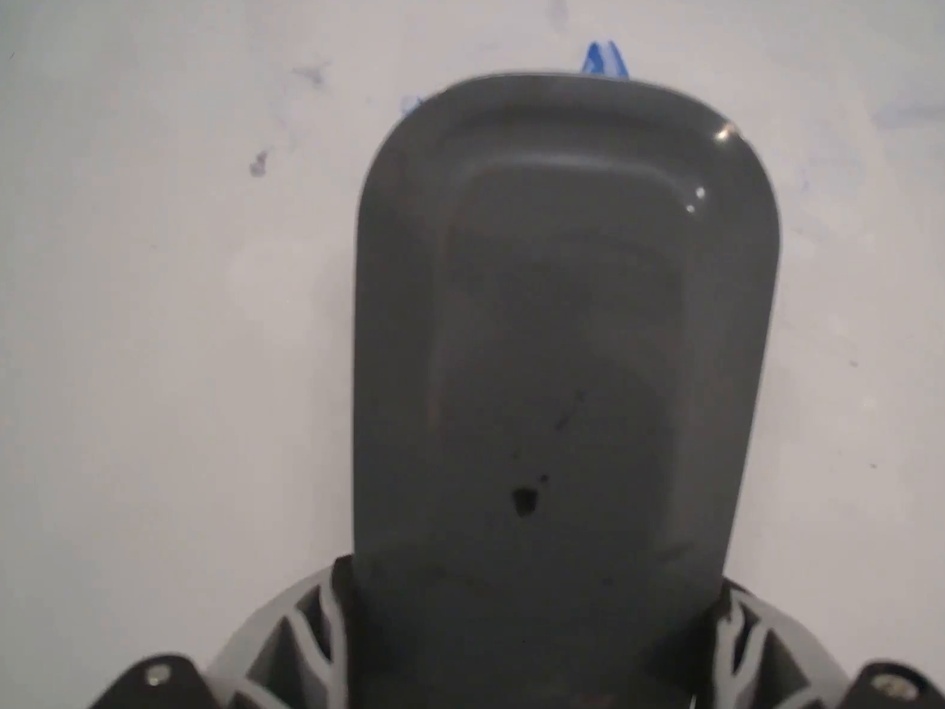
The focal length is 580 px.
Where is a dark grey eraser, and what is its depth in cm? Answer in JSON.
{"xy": [564, 412], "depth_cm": 8.7}
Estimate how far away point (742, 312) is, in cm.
8.2
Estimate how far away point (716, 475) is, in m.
0.09
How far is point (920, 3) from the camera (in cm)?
8.0
